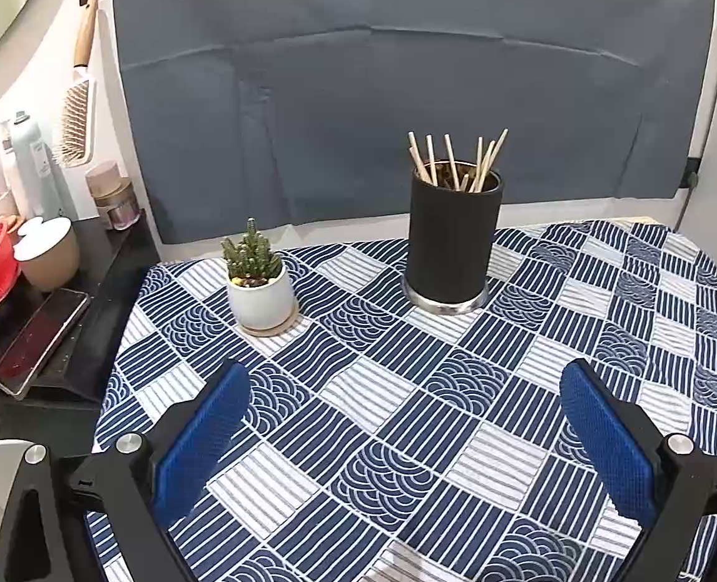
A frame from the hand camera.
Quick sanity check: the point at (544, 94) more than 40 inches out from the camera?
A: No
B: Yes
A

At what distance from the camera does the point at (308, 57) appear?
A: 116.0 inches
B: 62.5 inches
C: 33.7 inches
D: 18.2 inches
D

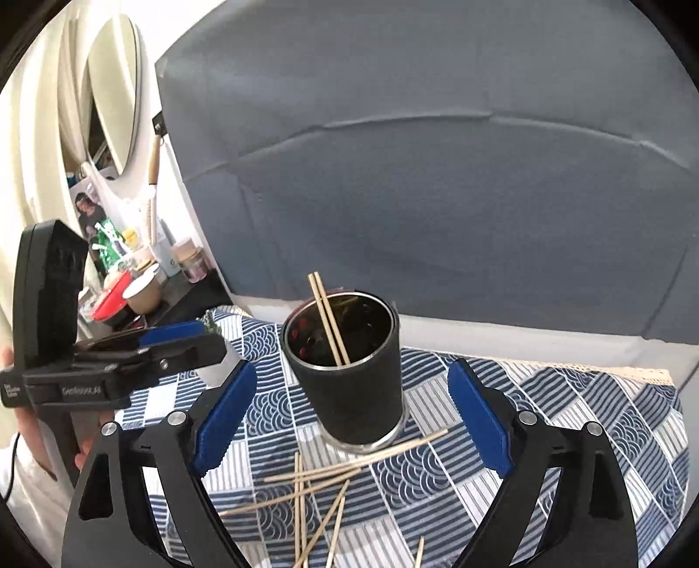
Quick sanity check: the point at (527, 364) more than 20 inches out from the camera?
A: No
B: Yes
A

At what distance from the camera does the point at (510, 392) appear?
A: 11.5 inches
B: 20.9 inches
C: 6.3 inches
A

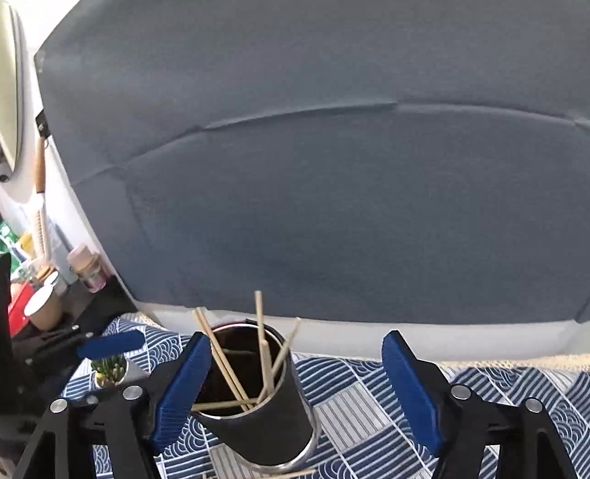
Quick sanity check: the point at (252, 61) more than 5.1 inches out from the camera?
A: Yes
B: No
A

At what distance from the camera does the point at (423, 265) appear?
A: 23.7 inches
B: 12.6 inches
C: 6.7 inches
B

